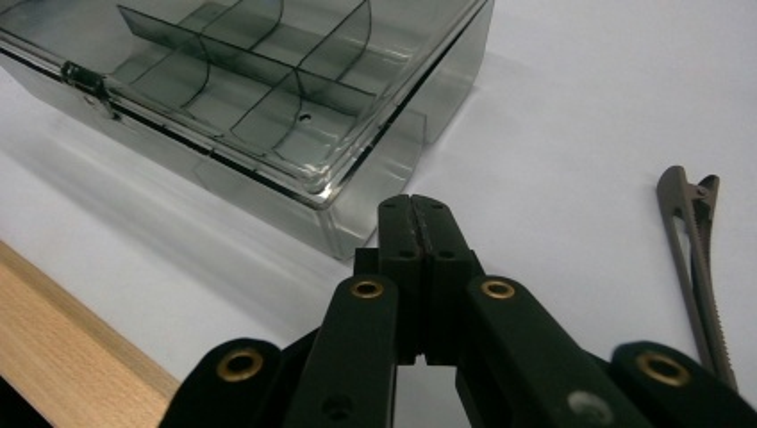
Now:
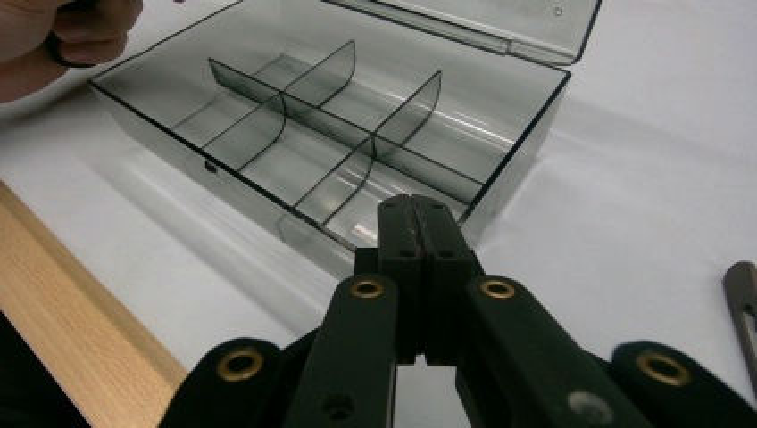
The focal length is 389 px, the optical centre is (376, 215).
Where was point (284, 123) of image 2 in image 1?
[209, 71]
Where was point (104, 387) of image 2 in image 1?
[36, 360]
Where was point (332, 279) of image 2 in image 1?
[266, 226]
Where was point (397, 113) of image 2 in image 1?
[322, 46]
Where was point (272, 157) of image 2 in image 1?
[198, 109]
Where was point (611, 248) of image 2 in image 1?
[549, 168]
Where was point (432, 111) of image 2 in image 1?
[366, 45]
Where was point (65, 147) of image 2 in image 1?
out of view
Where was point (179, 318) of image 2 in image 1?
[106, 280]
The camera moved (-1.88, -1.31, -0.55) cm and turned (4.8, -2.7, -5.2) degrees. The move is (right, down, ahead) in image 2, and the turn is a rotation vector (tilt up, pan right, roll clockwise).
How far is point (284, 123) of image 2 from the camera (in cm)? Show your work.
In image 1: (209, 71)
Lens distortion: small
With the camera's turn undone = (209, 71) rotated by (-4.8, 2.7, 5.2) degrees = (246, 96)
Disparity in x = 246 - 284 = -38 px
Pixels from centre = 246 - 376 = -130 px
Depth = (focal length * move right - pixels from centre * move ahead) / disparity = (389 * (-1.88) - (-130) * (-0.55)) / (-38) = (-731.32 - 71.5) / (-38) = -802.82 / (-38) = 21.1 cm
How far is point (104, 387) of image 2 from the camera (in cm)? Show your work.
In image 1: (36, 360)
Lens distortion: small
With the camera's turn undone = (36, 360) rotated by (-4.8, 2.7, 5.2) degrees = (44, 361)
Disparity in x = 44 - 104 = -60 px
Pixels from centre = 44 - 376 = -332 px
Depth = (focal length * move right - pixels from centre * move ahead) / disparity = (389 * (-1.88) - (-332) * (-0.55)) / (-60) = (-731.32 - 182.6) / (-60) = -913.92 / (-60) = 15.2 cm
